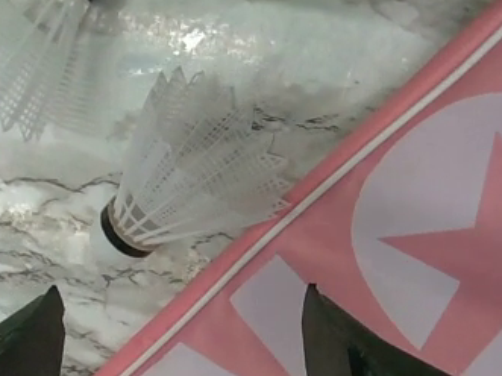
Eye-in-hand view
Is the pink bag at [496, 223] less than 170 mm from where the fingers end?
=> yes
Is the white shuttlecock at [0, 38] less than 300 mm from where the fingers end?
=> yes
